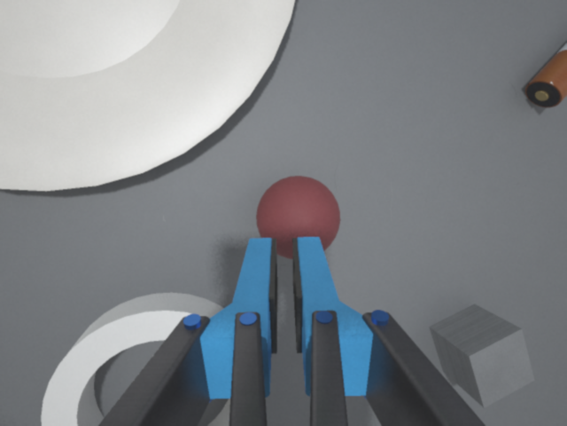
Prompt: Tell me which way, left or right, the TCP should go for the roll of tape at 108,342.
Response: left

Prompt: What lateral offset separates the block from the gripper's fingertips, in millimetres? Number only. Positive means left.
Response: -112

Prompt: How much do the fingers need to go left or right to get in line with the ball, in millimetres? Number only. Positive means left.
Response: -6

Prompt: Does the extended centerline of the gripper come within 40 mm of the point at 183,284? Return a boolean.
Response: false

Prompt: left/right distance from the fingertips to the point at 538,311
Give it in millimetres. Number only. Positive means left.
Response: -182

